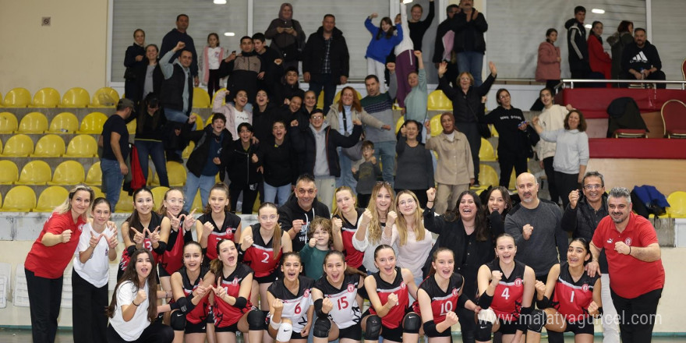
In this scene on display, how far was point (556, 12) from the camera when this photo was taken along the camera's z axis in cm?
1452

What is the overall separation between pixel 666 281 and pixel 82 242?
249 inches

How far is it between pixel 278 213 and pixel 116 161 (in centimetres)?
324

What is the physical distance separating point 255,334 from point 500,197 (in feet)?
8.51

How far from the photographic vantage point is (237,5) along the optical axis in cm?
1455

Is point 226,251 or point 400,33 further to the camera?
point 400,33

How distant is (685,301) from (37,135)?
9740mm

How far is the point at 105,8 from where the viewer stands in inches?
564

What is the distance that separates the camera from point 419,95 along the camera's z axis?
33.7 feet

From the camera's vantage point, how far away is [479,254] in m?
6.91

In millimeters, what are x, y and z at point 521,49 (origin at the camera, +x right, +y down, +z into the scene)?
(3406, -2333, 14469)

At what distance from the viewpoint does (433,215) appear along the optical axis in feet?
23.0

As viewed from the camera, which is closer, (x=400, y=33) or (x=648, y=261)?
(x=648, y=261)

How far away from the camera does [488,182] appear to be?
1081 cm

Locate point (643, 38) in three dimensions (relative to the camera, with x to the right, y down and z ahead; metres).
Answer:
(4.95, -2.19, 12.45)

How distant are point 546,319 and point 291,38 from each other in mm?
6318

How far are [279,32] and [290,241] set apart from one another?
5.11 m

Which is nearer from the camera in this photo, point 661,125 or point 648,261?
point 648,261

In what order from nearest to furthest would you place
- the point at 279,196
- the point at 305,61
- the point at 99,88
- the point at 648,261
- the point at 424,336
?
the point at 648,261 < the point at 424,336 < the point at 279,196 < the point at 305,61 < the point at 99,88

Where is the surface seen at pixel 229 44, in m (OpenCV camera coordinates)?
(-2.17, -2.42, 14.47)

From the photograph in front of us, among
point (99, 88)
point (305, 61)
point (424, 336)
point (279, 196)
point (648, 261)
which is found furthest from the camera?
point (99, 88)

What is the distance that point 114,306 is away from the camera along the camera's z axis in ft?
21.3

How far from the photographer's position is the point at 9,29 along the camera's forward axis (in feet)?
46.8
